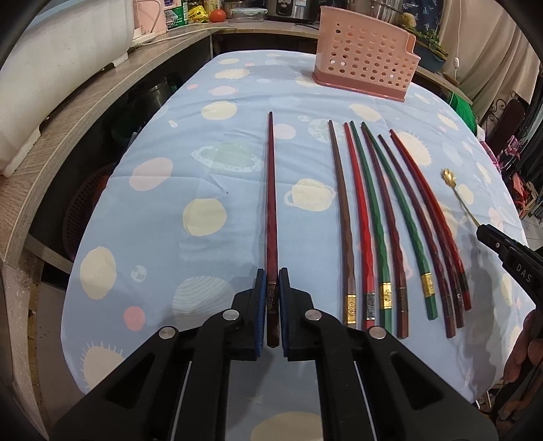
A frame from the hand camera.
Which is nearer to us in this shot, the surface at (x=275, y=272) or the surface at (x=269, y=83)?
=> the surface at (x=275, y=272)
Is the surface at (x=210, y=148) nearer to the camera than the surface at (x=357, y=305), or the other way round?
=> the surface at (x=357, y=305)
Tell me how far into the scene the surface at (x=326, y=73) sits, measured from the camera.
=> 27.6 centimeters
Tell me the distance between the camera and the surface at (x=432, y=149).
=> 22.7 centimeters
